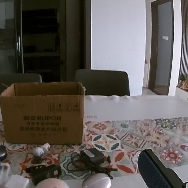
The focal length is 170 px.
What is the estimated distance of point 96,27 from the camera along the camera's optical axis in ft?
5.192

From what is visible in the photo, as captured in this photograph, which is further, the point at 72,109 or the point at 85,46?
the point at 85,46

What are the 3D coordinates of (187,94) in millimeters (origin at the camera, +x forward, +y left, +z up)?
(2430, -1530, 9)

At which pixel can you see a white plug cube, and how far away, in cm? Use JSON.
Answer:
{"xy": [17, 186], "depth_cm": 26.4}

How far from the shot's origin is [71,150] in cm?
44.2

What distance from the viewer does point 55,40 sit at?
1.826 metres

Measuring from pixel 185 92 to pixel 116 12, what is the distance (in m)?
1.743

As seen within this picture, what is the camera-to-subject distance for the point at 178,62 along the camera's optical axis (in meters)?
2.697

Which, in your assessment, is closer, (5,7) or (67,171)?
(67,171)

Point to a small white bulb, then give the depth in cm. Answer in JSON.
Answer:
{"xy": [41, 150], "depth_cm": 39.9}

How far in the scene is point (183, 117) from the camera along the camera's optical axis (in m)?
0.680

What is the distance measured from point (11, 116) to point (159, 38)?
12.868 feet

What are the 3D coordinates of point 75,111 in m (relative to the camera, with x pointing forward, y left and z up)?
(0.428, 0.048, -0.047)

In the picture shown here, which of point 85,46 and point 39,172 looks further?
point 85,46

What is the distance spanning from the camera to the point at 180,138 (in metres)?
0.522

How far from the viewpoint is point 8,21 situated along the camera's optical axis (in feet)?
4.995

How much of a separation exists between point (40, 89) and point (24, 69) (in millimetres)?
1455

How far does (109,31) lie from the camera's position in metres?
1.619

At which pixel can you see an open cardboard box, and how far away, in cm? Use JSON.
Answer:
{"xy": [43, 115], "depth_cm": 42.1}

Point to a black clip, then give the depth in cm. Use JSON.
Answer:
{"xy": [46, 171], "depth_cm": 32.0}

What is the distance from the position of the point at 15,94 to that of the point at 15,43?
1324 mm
